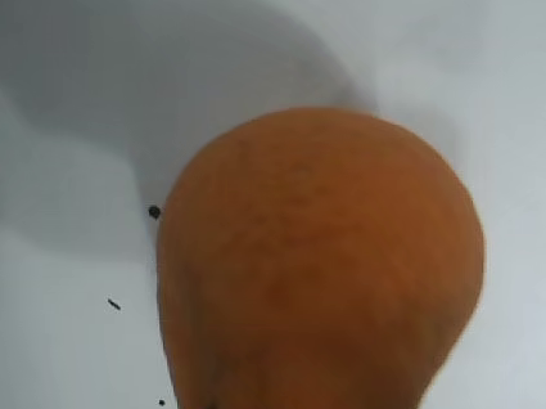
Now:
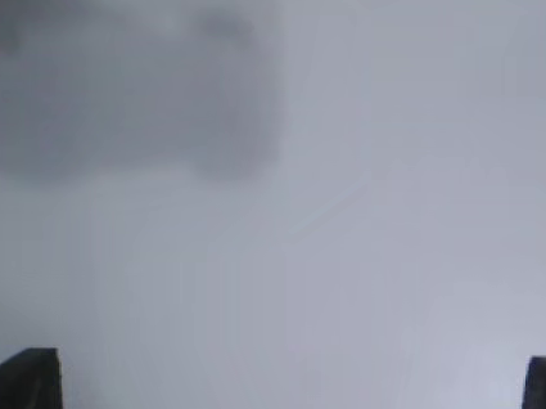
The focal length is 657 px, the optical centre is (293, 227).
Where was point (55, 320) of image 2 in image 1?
out of view
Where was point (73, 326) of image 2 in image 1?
out of view
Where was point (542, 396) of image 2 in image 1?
on the gripper
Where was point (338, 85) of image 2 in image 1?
out of view
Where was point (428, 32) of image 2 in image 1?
out of view
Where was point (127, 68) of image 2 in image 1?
out of view
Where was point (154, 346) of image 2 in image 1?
out of view
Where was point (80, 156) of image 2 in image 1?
out of view
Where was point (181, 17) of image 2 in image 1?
out of view
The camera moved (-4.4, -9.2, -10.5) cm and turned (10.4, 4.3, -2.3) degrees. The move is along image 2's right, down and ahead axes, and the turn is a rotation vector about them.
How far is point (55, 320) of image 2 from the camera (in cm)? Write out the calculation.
Same point in image 1: out of view, so can't triangulate
Depth ~ 27.1 cm
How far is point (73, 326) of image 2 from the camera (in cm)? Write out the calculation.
Same point in image 1: out of view, so can't triangulate
Depth ~ 27.1 cm
